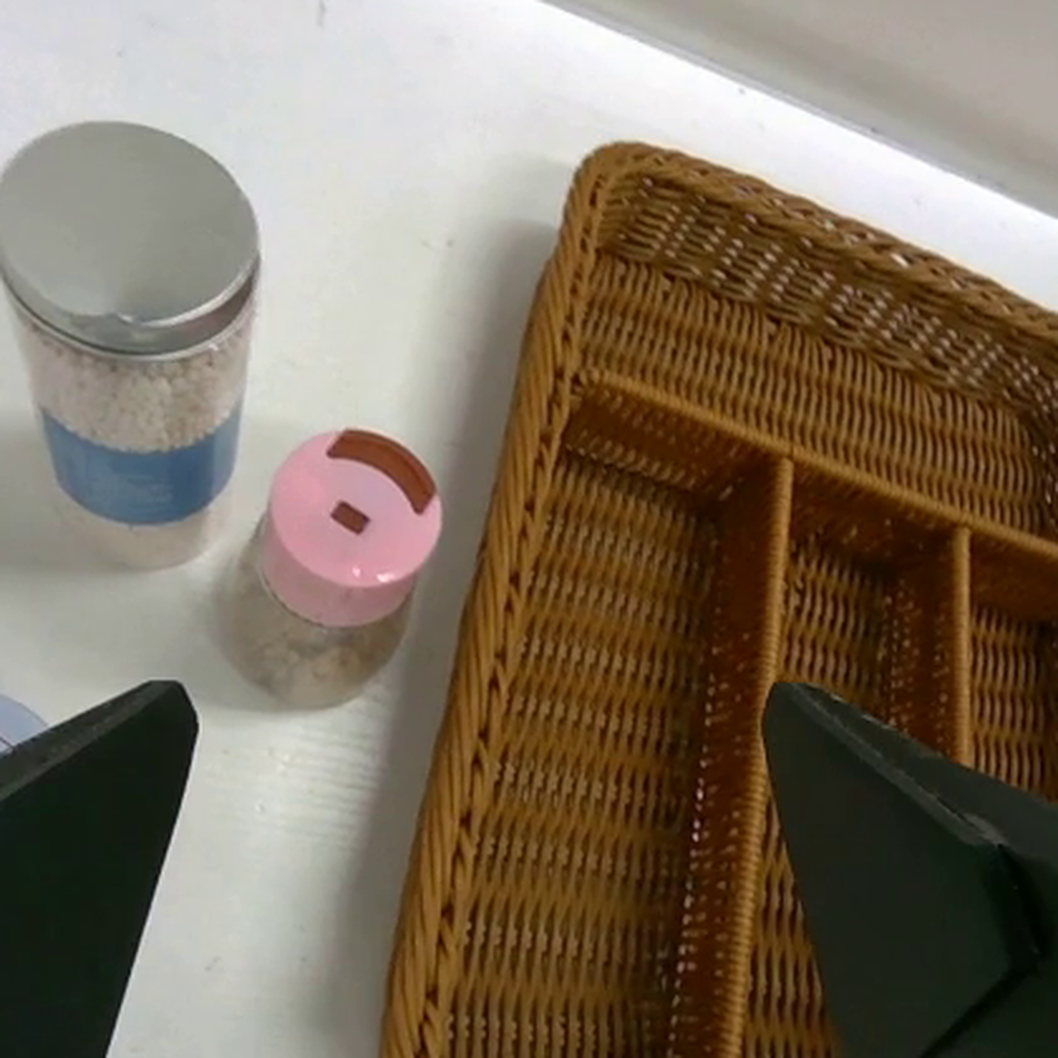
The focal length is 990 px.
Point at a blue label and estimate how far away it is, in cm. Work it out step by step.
Location: (129, 487)
Opposite edges: (55, 470), (231, 463)
Apparent size = sqrt((231 - 55)^2 + (470 - 463)^2) = 176 px
Actual size: about 5.0 cm
Distance = focal length * actual size / apparent size = 990 * 5.0 / 176 = 28.1 cm
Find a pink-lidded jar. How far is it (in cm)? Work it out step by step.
Location: (326, 580)
Opposite edges: (255, 534), (410, 602)
Apparent size = sqrt((410 - 255)^2 + (602 - 534)^2) = 169 px
Actual size: about 4.7 cm
Distance = focal length * actual size / apparent size = 990 * 4.7 / 169 = 27.5 cm
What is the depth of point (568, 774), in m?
0.36
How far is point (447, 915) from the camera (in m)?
0.29
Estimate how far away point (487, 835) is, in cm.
34.2
